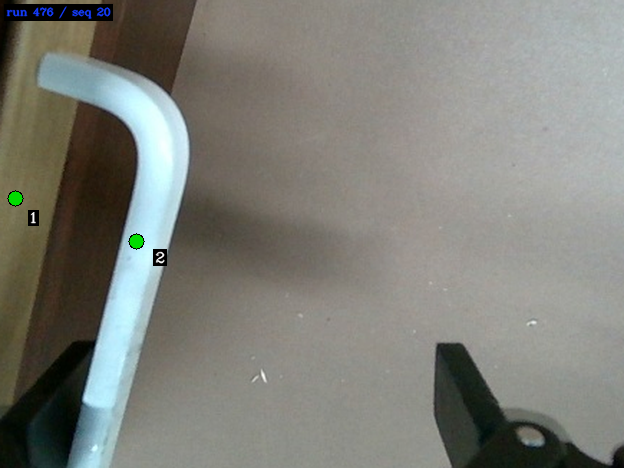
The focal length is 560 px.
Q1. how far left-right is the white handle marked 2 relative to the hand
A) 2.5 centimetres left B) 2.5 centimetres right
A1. A

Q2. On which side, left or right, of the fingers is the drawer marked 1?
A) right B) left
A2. B

